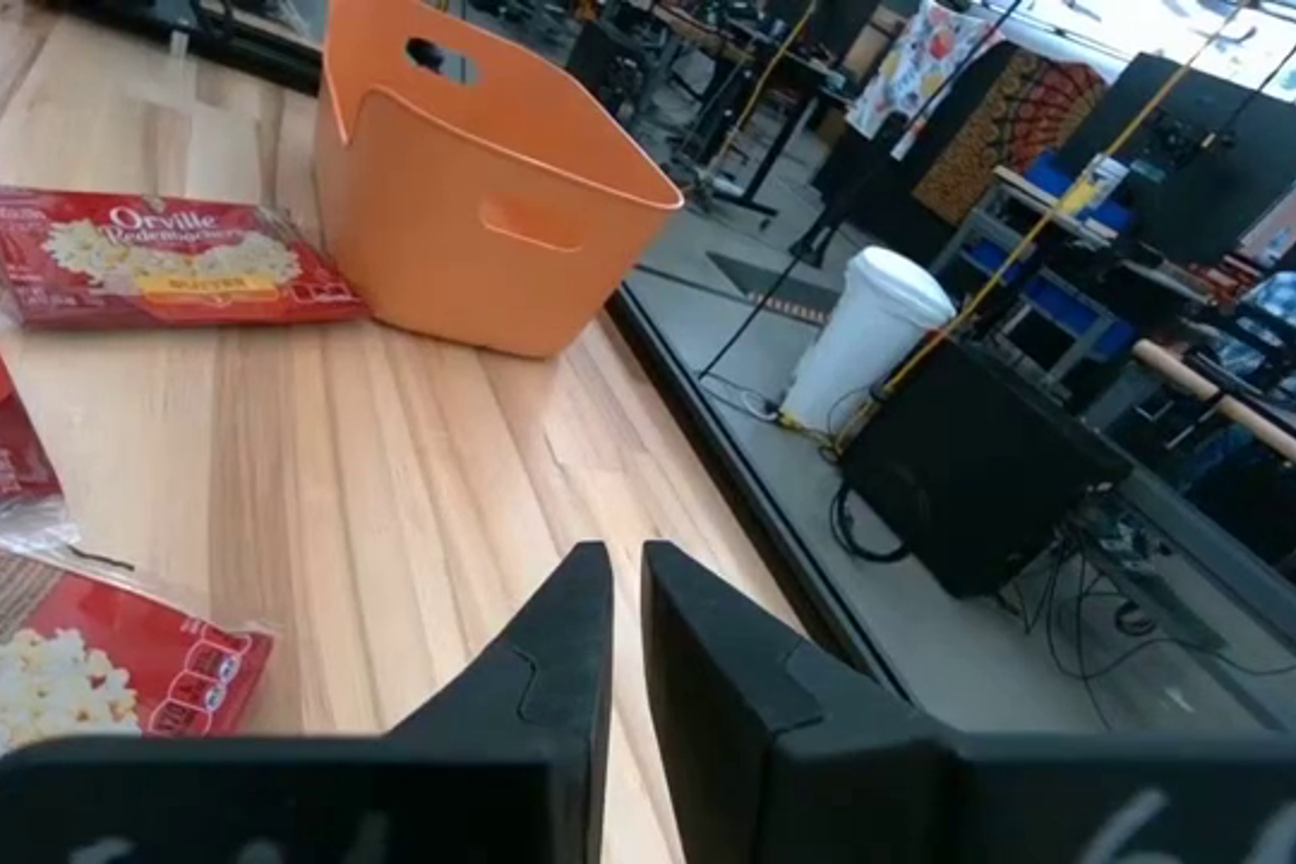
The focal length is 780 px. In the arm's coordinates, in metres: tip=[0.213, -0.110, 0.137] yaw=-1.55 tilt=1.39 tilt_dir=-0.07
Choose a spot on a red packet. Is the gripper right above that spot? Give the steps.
Red packet: pixel (109, 260)
Going straight down, the gripper lands: below the image
Gap right in the image ≈ -0.171 m
Gap up in the image ≈ 0.251 m
Image right, in the arm's axes = (cos(yaw), sin(yaw)) = (cos(-1.55), sin(-1.55)) = (0.021, -1.000)
Image up, in the arm's axes = (-sin(yaw), cos(yaw)) = (1.000, 0.021)
Move = gap right × image right + gap up × image up = -0.171 × (0.021, -1.000) + 0.251 × (1.000, 0.021) = (0.247, 0.176) m
Goal = tip + move = (0.213, -0.110) + (0.247, 0.176) = (0.460, 0.066) m
Distance to move = √(0.247² + 0.176²) = 0.303 m
Lined up (within 0.02 m)? 0.303 ≥ 0.02, so no
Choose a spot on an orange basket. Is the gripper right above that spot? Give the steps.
Orange basket: pixel (498, 202)
Going straight down, the gripper lands: below the image
Gap right in the image ≈ -0.022 m
Gap up in the image ≈ 0.300 m
Image right, in the arm's axes = (cos(yaw), sin(yaw)) = (cos(-1.55), sin(-1.55)) = (0.021, -1.000)
Image up, in the arm's axes = (-sin(yaw), cos(yaw)) = (1.000, 0.021)
Move = gap right × image right + gap up × image up = -0.022 × (0.021, -1.000) + 0.300 × (1.000, 0.021) = (0.300, 0.028) m
Goal = tip + move = (0.213, -0.110) + (0.300, 0.028) = (0.513, -0.082) m
Distance to move = √(0.300² + 0.028²) = 0.301 m
Lined up (within 0.02 m)? 0.301 ≥ 0.02, so no
